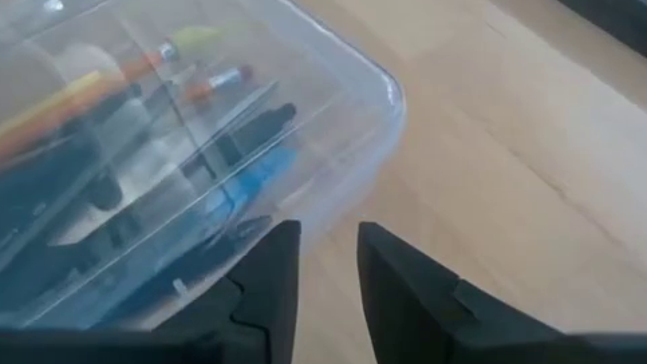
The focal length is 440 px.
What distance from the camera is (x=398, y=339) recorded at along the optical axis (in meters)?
0.080

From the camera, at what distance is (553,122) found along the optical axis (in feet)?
0.682

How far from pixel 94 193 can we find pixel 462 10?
211 millimetres

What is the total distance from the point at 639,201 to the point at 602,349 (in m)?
0.187

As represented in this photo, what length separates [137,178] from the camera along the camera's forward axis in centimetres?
16.9

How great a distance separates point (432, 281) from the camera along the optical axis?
7.5cm

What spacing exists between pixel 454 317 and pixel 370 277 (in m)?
0.033

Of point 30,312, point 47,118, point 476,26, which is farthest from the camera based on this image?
point 476,26

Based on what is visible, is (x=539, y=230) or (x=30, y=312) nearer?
(x=30, y=312)

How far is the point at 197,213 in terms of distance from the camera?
165mm

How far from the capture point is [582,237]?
6.97 inches

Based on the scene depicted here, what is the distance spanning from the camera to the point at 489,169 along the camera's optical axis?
0.189m

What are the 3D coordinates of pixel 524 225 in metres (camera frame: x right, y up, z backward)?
(0.079, -0.017, -0.177)

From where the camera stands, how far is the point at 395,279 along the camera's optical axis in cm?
8.0

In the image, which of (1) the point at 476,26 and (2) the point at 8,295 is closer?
(2) the point at 8,295

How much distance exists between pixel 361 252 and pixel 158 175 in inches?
4.04

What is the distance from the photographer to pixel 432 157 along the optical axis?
0.621ft

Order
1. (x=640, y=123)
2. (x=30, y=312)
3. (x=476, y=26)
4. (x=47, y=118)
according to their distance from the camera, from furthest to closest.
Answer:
1. (x=476, y=26)
2. (x=640, y=123)
3. (x=47, y=118)
4. (x=30, y=312)

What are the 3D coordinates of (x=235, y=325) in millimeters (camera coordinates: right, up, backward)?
(-12, -20, -59)

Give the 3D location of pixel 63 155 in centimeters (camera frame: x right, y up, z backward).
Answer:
(-10.5, 1.1, -16.7)

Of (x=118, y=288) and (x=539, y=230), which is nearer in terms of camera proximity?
(x=118, y=288)

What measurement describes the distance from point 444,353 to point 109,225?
5.42 inches

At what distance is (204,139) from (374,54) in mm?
97
